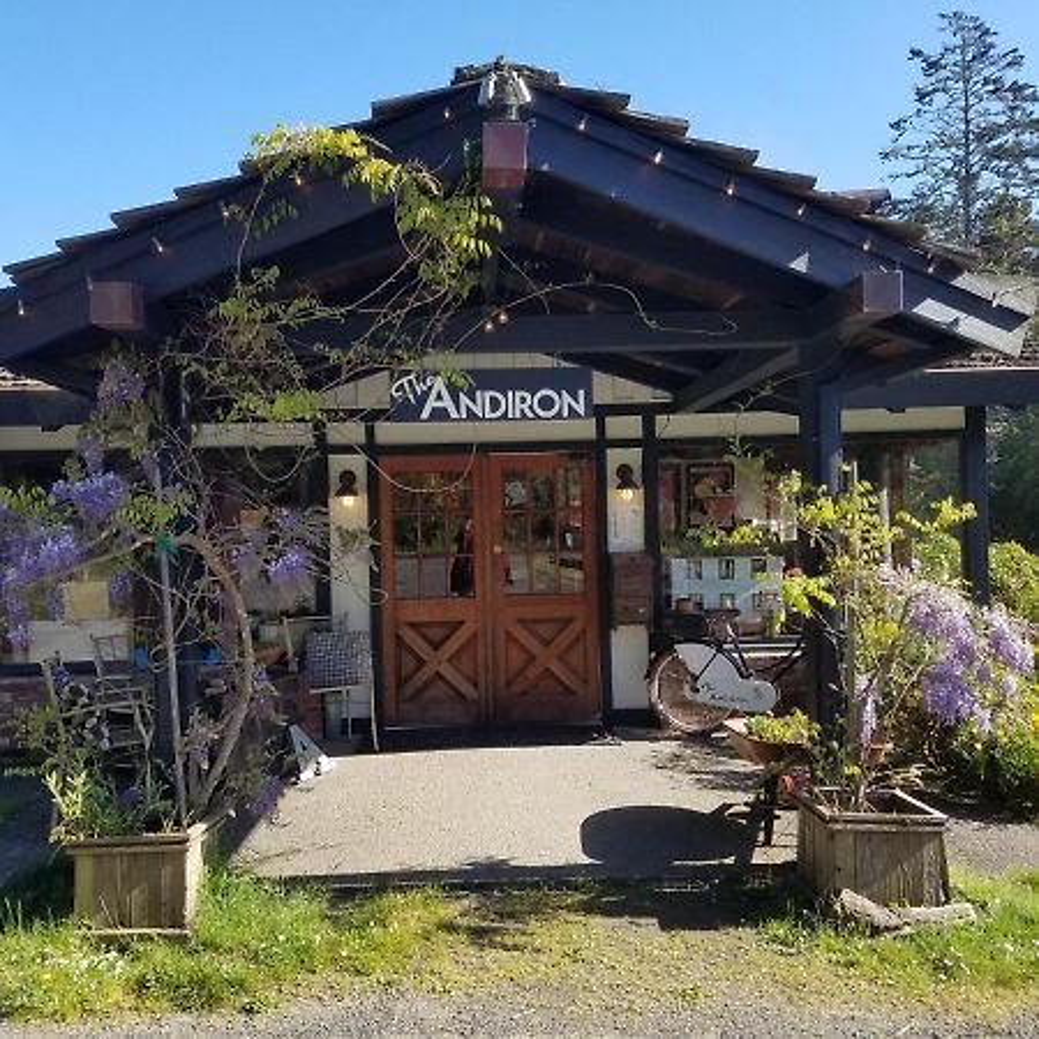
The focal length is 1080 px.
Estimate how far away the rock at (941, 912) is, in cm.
446.1
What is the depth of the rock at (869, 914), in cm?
441.8
